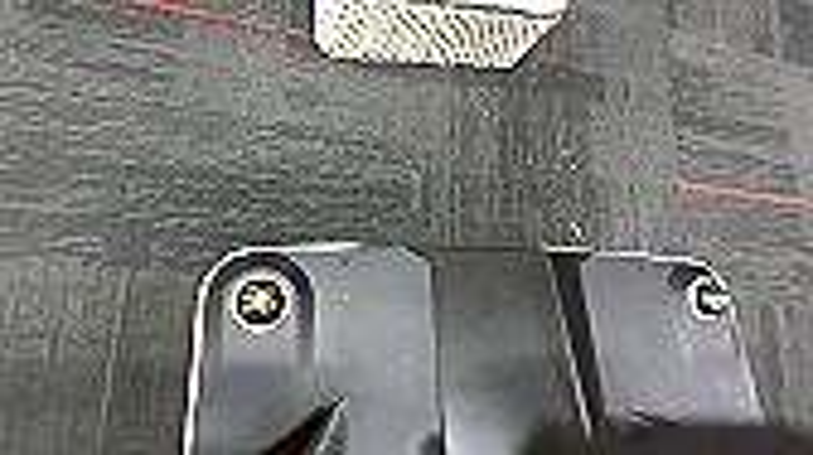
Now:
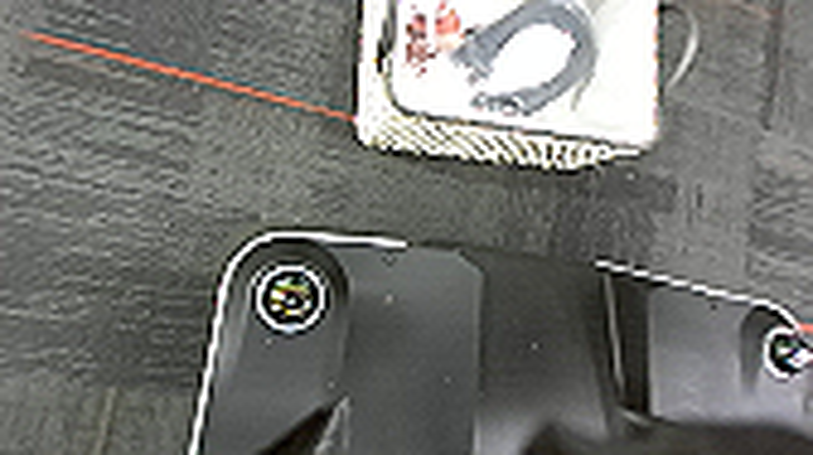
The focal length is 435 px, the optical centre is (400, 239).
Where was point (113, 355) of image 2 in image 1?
[124, 241]
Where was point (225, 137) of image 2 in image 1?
[205, 55]
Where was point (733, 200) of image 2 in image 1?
[655, 90]
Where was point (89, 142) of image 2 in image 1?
[87, 63]
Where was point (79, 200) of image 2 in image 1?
[84, 111]
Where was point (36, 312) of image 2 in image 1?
[51, 206]
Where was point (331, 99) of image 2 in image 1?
[292, 20]
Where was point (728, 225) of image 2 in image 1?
[655, 109]
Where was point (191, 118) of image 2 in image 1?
[174, 41]
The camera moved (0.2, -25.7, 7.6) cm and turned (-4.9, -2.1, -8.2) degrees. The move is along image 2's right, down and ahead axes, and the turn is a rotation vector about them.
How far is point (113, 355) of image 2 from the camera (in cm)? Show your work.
Match in image 1: (124, 241)
Lens distortion: small
Corrected for the turn = (124, 241) rotated by (4.9, 2.1, 8.2) degrees = (149, 166)
Parallax in y = 166 − 355 = -189 px
Pixels from centre = 166 − 239 = -73 px
Depth = (focal length × move down − pixels from centre × move ahead) / parallax = (435 × (-25.7) − (-73) × 7.6) / (-189) = (-11179.5 − (-554.8)) / (-189) = -10624.7 / (-189) = 56.2 cm
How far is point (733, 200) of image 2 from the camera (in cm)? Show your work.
Match in image 1: (655, 90)
Lens distortion: small
Corrected for the turn = (655, 90) rotated by (4.9, 2.1, 8.2) degrees = (708, 85)
Parallax in y = 85 − 200 = -115 px
Pixels from centre = 85 − 239 = -154 px
Depth = (focal length × move down − pixels from centre × move ahead) / parallax = (435 × (-25.7) − (-154) × 7.6) / (-115) = (-11179.5 − (-1170.4)) / (-115) = -10009.1 / (-115) = 87.0 cm
